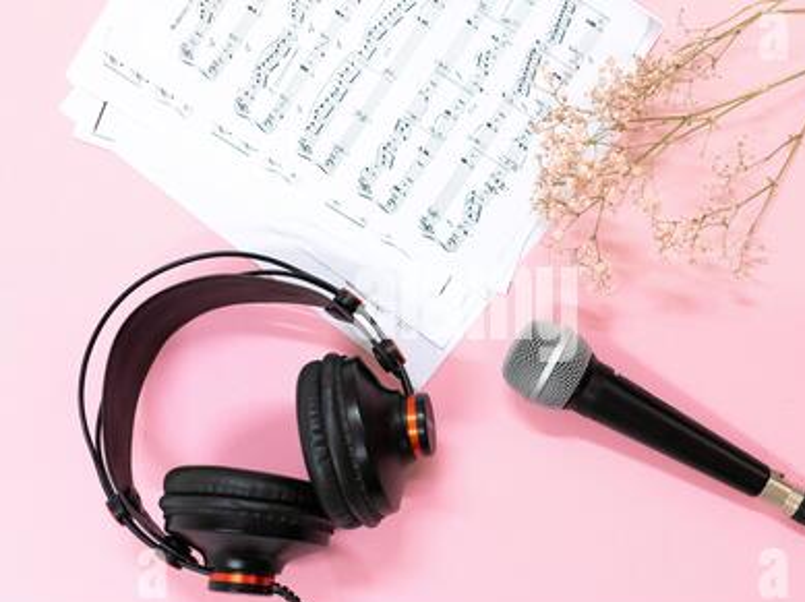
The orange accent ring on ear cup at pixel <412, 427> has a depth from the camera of 0.760 m.
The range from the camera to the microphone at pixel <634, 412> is 0.783 m.
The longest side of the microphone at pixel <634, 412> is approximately 0.176 m.
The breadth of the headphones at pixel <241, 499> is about 0.174 m.
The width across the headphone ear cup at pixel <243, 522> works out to 0.087 m.
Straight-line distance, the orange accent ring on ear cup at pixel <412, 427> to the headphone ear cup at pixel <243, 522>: 0.099 m.
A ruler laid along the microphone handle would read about 0.113 m.
